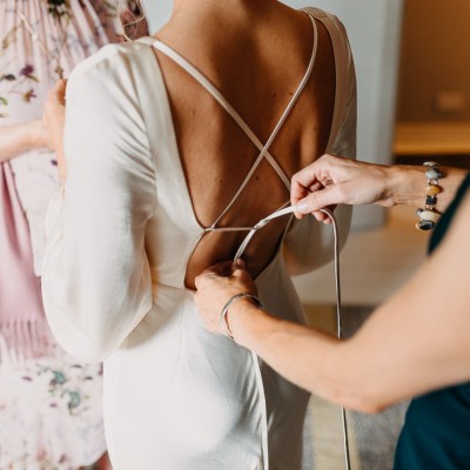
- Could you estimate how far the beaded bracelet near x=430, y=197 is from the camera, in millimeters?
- 1041 millimeters
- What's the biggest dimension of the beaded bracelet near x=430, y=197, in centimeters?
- 7.5 centimeters
